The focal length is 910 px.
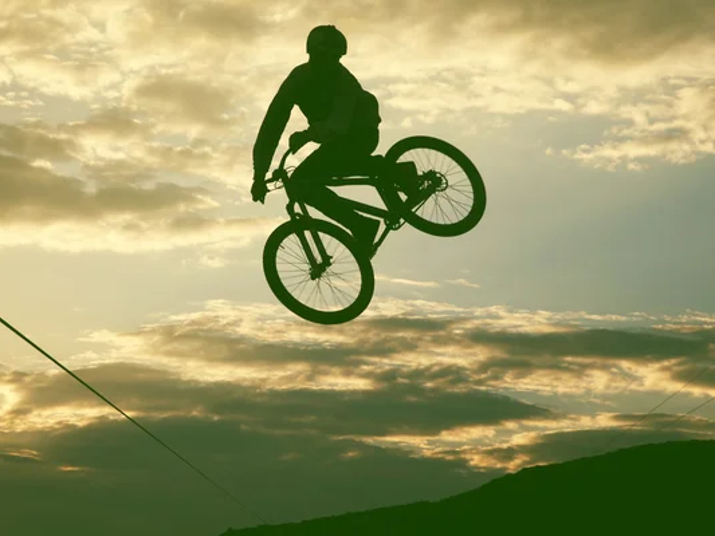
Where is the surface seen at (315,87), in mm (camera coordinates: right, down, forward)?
(-552, -2395, 12086)

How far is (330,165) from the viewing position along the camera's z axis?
40.5 ft

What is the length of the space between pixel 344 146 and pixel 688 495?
65.1ft

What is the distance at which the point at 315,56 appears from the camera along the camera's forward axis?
11883 millimetres

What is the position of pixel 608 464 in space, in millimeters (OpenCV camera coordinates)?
(8280, 6483, 30073)

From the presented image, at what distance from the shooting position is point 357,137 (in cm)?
1232

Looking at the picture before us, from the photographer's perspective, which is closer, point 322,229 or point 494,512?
point 322,229

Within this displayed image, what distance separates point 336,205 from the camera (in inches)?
496

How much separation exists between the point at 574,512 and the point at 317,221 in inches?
730

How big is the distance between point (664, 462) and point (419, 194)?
19999 mm

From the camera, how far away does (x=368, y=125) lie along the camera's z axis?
1236 centimetres

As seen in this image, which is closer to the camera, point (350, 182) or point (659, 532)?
point (350, 182)

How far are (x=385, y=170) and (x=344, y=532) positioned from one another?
77.2 feet

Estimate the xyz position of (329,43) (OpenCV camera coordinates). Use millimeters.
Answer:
(-362, -2887, 11703)

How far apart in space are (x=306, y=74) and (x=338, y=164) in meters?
1.27

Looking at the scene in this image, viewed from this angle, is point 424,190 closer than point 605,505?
Yes

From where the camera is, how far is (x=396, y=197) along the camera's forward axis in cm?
1271

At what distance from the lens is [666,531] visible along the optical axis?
25.7 m

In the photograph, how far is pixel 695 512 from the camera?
26.4 meters

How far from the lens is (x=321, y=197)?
12.5 m

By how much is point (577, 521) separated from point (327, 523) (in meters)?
11.6
